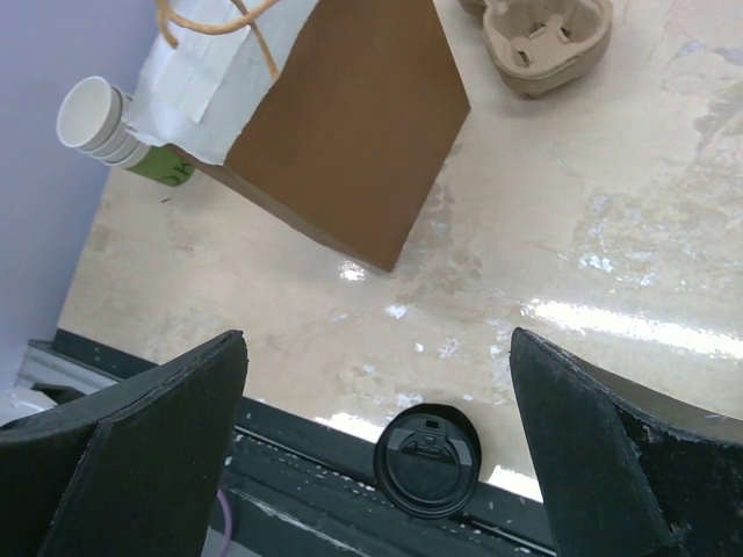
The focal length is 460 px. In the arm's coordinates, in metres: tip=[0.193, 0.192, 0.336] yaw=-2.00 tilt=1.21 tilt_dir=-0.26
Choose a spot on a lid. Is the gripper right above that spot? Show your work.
Lid: pixel (426, 451)
Where the gripper would land: (517, 395)
Error right in the picture: about -0.075 m
Error up in the picture: about -0.050 m
Picture right, in the arm's axes = (cos(yaw), sin(yaw)) = (cos(-2.00), sin(-2.00)) = (-0.416, -0.909)
Picture up, in the arm's axes = (-sin(yaw), cos(yaw)) = (0.909, -0.416)
Move = error right * picture right + error up * picture up = -0.075 * (-0.416, -0.909) + (-0.050) * (0.909, -0.416) = (-0.014, 0.089) m
Goal = tip + move = (0.193, 0.192) + (-0.014, 0.089) = (0.179, 0.281) m
Length of the move = sqrt((-0.014)^2 + 0.089^2) = 0.090 m
Lined up (within 0.02 m)? 0.090 >= 0.02, so no
